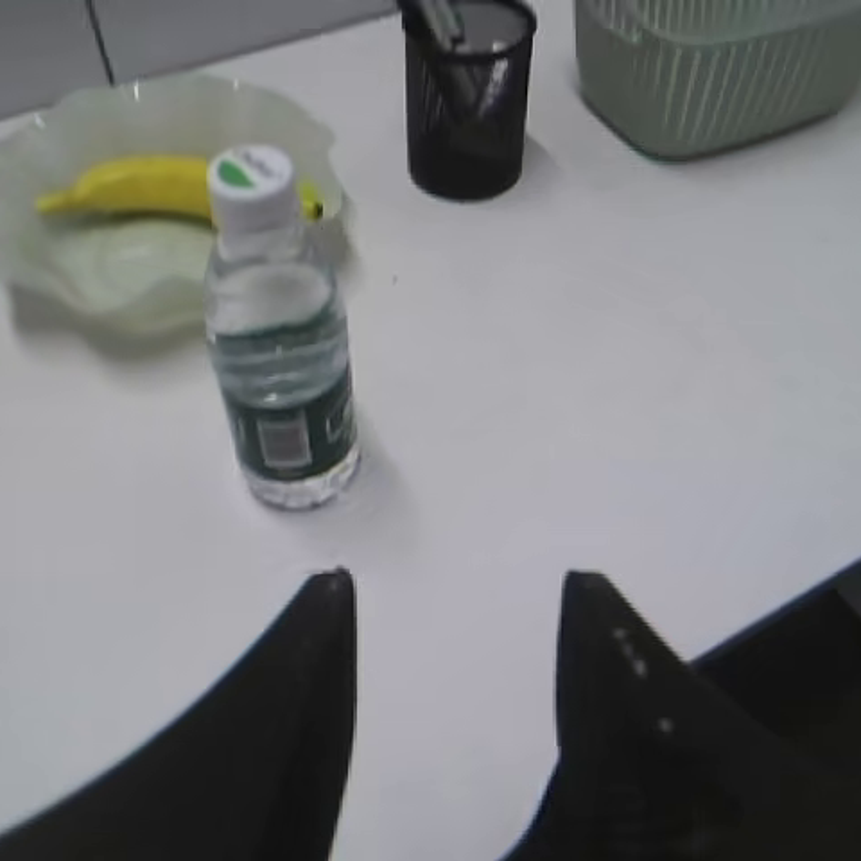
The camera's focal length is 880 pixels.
forward TCP travel left to the bottle: 22.4 centimeters.
the bottle L/R of the fingertips: Left.
